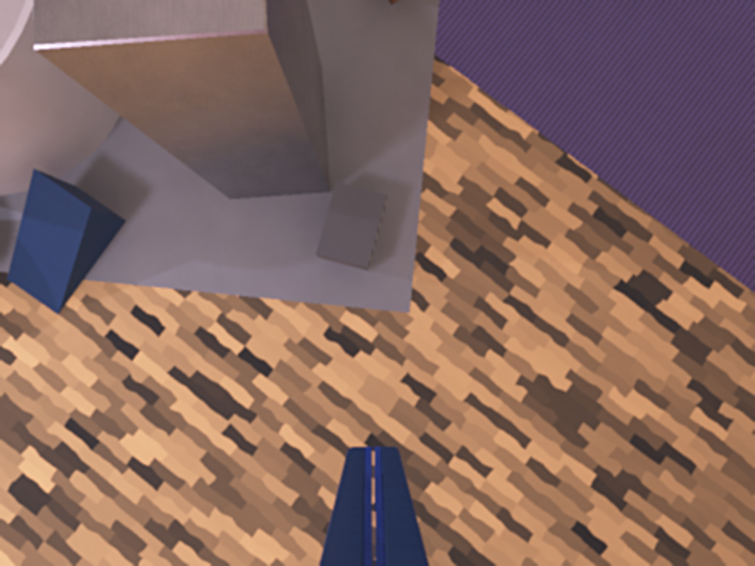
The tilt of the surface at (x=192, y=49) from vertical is 0 degrees.
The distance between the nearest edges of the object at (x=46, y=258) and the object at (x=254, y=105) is 81mm.
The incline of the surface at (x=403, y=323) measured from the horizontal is 0 degrees.
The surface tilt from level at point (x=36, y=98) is 87 degrees.
